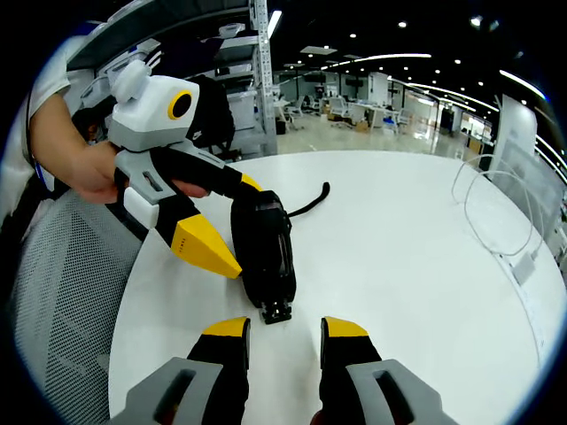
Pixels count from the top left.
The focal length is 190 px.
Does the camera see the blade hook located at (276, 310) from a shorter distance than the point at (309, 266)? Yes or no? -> Yes
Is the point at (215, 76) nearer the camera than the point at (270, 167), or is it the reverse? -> Looks like the point at (270, 167).
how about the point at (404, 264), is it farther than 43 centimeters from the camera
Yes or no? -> No
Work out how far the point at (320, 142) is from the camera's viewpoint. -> 305.5 centimeters or so.
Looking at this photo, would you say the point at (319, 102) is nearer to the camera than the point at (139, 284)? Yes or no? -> No
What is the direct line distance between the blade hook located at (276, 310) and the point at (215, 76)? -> I'd say 227.5 centimeters.
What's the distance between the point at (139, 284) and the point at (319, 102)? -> Estimated: 572.4 centimeters.
